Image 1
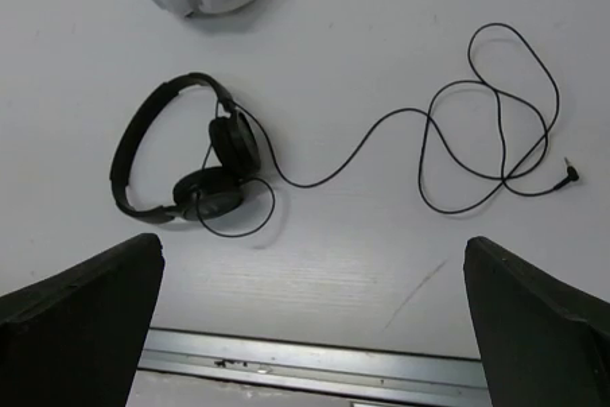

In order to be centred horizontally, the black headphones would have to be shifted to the right.
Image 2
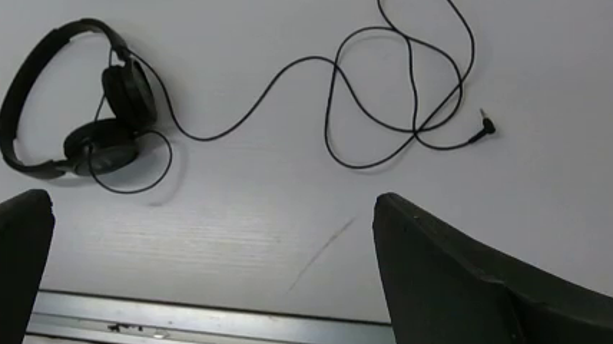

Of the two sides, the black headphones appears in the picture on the left.
